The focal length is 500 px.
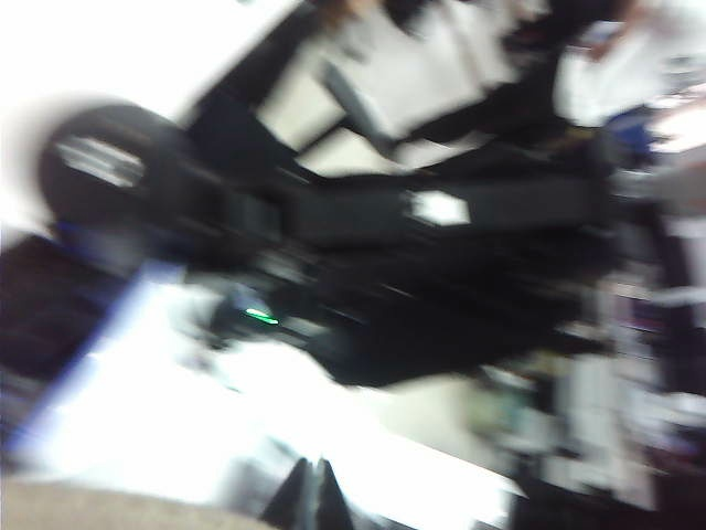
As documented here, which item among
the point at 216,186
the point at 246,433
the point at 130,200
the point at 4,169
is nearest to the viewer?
the point at 130,200

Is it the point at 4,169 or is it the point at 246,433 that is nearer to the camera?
the point at 4,169

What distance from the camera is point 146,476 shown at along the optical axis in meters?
0.46

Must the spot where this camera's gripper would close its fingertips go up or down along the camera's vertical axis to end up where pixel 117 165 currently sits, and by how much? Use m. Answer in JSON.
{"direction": "up", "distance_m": 0.082}

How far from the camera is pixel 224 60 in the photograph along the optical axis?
2.193 feet

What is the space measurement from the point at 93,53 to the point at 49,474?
393mm

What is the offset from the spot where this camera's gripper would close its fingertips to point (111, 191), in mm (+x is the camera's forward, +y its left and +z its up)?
(119, 97, 70)

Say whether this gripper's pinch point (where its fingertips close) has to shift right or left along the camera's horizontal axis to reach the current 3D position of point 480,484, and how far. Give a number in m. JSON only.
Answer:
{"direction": "right", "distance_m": 0.197}

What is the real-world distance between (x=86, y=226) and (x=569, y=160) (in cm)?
30.5

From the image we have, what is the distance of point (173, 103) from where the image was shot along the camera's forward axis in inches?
22.79

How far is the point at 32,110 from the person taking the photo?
441mm

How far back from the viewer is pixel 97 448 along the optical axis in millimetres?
428

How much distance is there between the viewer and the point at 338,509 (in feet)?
0.26

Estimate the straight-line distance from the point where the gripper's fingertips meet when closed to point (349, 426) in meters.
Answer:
0.67

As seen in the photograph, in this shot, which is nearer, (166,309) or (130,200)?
(130,200)

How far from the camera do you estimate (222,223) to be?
28.3 cm

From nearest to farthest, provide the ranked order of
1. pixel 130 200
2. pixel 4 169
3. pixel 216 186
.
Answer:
pixel 130 200, pixel 216 186, pixel 4 169

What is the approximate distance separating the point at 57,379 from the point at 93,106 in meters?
0.28

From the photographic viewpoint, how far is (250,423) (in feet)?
1.90

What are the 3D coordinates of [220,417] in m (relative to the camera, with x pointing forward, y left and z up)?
(0.542, 0.154, -0.164)

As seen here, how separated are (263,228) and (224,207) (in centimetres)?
2.4

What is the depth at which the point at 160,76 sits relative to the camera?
1.874 feet

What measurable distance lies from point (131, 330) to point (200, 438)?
0.13 metres

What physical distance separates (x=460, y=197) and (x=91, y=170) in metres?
0.21

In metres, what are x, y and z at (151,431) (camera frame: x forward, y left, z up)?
(0.473, 0.198, -0.155)

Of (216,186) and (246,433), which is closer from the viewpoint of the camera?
(216,186)

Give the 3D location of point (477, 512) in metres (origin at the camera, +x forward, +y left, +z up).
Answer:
(0.783, -0.178, -0.383)
